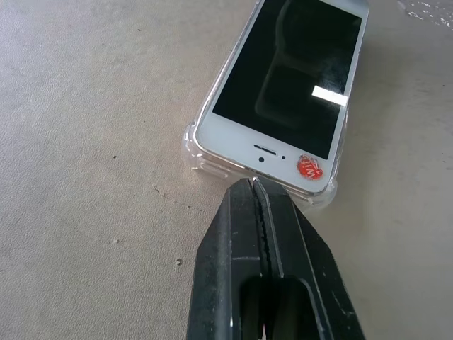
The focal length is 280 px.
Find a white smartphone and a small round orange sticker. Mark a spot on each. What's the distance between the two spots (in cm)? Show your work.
White smartphone: at (272, 118), depth ≈ 11.7 cm
Small round orange sticker: at (308, 168), depth ≈ 11.0 cm
Offset in the image plane ≈ 2.5 cm
Depth offset = 11.7 - 11.0 = 0.7 cm
Straight-line distance = √(offset in the image plane² + depth offset²) = √(2.5² + 0.7²) = 2.6 cm
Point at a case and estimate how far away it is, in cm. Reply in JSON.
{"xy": [200, 159], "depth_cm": 11.0}
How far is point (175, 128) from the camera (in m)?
0.116
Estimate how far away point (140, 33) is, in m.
0.136
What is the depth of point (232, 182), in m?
0.110
